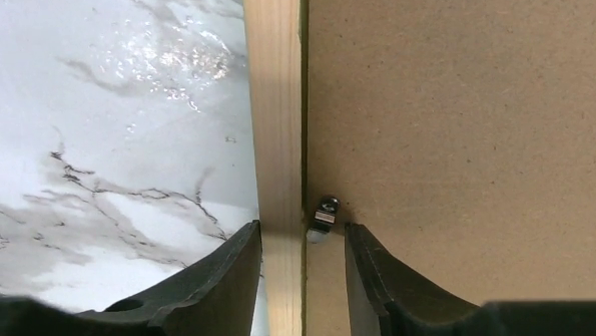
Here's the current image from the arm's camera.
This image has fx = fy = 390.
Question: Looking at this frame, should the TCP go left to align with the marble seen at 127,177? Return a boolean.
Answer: true

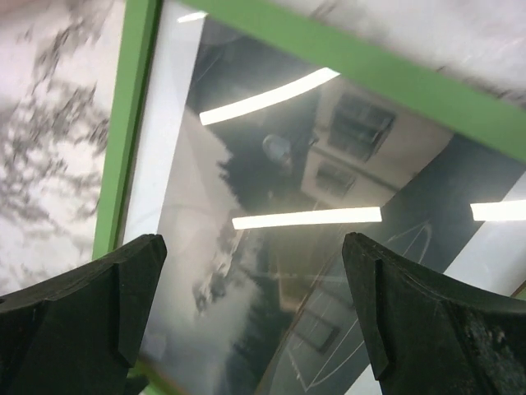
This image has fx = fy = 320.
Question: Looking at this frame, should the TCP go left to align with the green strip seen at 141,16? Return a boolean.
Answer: true

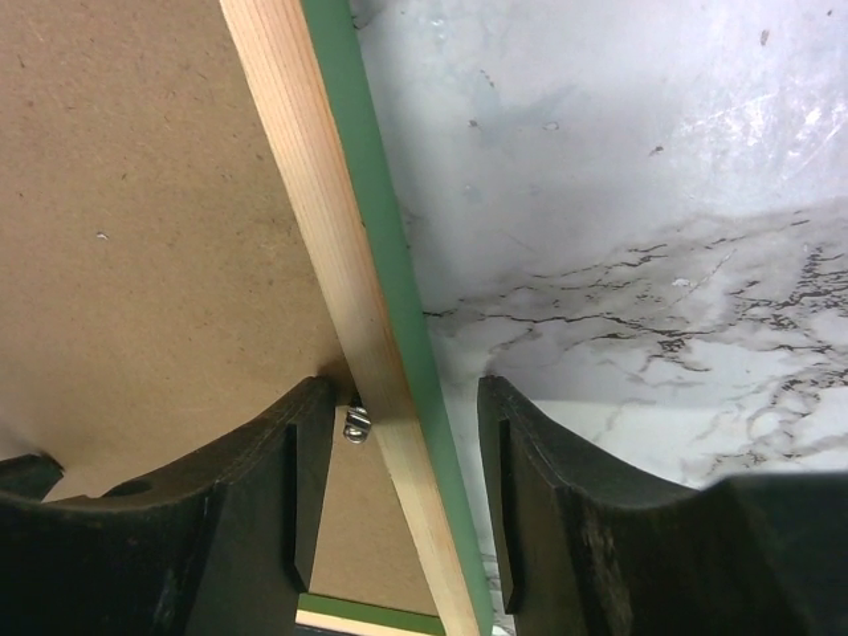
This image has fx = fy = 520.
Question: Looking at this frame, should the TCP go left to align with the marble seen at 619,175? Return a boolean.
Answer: false

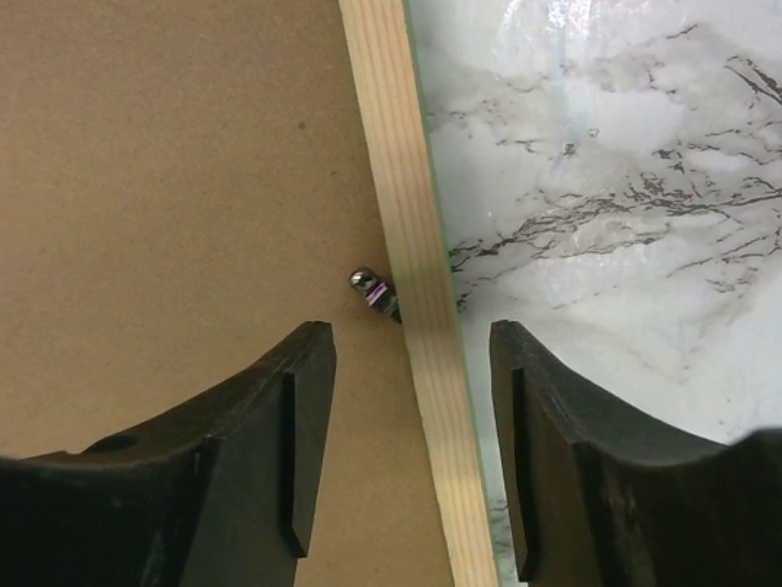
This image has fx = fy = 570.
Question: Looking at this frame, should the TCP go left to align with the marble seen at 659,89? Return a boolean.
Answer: false

